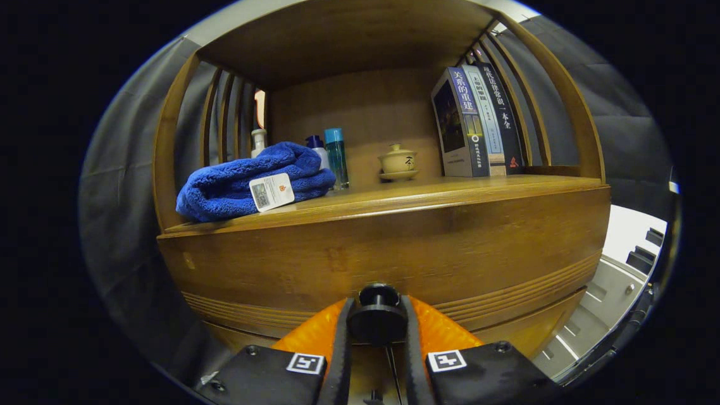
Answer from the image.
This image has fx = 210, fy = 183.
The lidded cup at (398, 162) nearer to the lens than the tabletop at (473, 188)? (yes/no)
No.

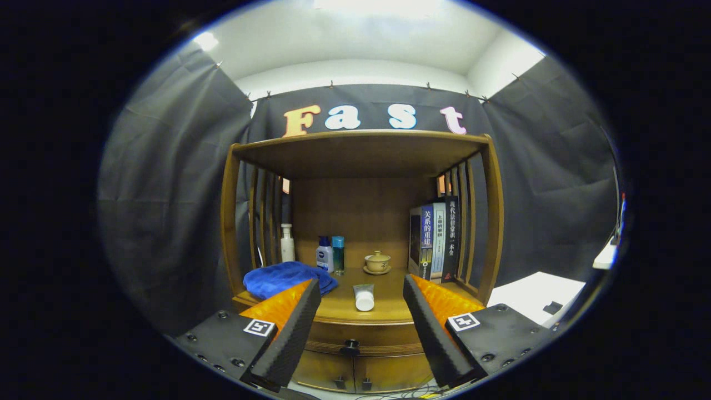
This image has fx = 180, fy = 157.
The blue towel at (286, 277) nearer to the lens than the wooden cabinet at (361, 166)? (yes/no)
Yes.

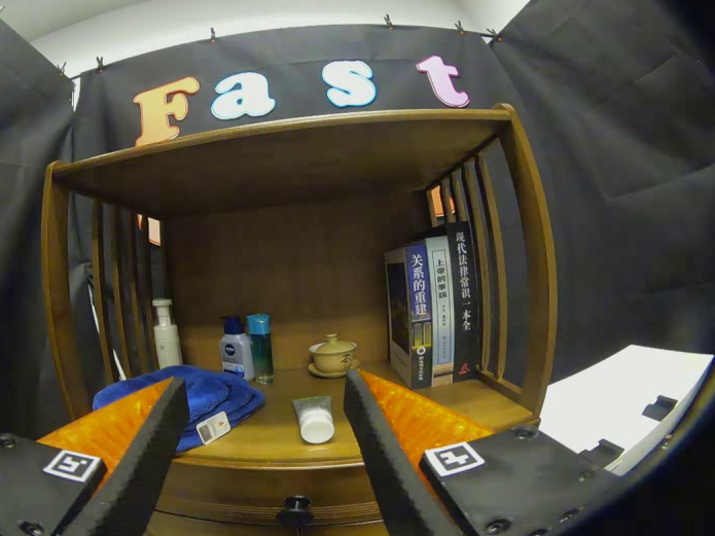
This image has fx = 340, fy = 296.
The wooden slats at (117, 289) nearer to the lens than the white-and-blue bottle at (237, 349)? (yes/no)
Yes.

